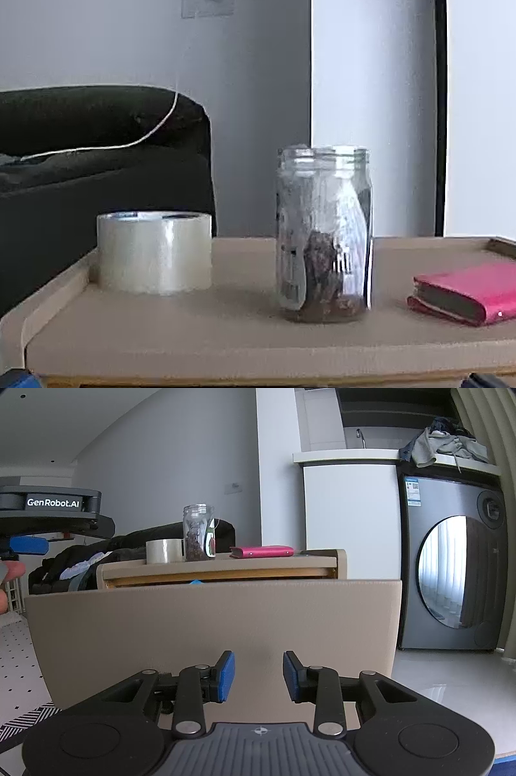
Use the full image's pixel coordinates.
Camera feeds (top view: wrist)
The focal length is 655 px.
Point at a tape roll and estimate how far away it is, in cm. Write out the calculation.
Pixel: (155, 250)
Endpoints: (95, 251), (210, 254)
Apparent span = sqrt((210 - 95)**2 + (254 - 251)**2) = 115 px
Physical span ~ 9.0 cm
Depth = focal length * physical span / apparent span = 655 * 9.0 / 115 = 51.3 cm
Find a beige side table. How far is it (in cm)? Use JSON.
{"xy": [171, 332], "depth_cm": 37.8}
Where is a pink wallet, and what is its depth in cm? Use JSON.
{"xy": [492, 292], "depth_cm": 39.0}
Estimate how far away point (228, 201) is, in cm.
191.2
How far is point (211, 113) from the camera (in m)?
1.91
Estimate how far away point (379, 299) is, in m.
0.46
